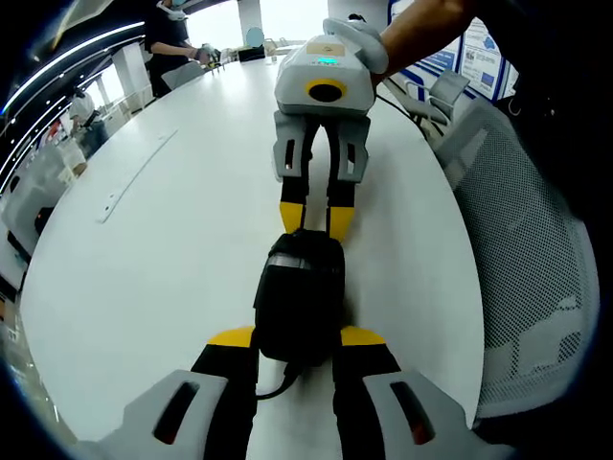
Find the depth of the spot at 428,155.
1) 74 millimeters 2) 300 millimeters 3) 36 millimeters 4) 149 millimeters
2) 300 millimeters

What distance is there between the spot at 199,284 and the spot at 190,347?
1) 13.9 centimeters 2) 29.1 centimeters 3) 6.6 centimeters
3) 6.6 centimeters

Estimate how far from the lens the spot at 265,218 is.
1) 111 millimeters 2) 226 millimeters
2) 226 millimeters

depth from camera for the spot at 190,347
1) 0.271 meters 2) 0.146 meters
2) 0.146 meters

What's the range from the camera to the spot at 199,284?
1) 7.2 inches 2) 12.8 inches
1) 7.2 inches

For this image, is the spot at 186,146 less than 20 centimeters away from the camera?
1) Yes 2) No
2) No

